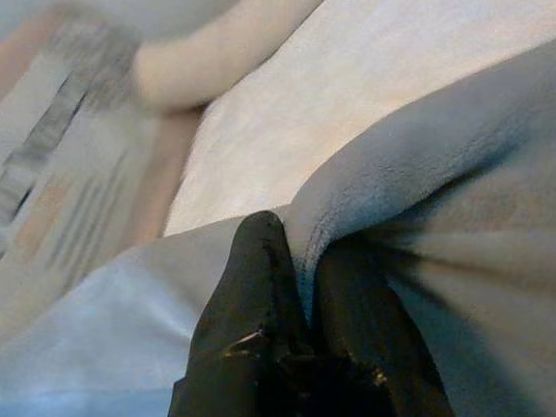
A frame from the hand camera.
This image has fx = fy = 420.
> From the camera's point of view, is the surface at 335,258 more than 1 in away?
Yes.
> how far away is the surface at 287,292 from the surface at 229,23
37.8 in.
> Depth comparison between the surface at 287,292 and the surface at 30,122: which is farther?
The surface at 30,122.
